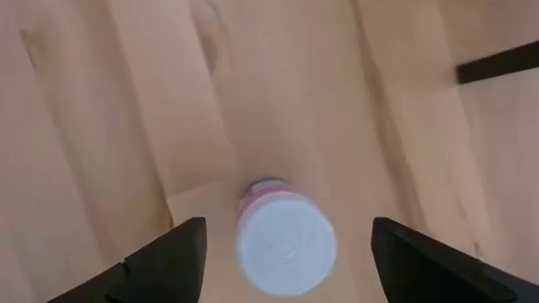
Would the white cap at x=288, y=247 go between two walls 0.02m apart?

no

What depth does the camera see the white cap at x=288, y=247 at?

13.5cm

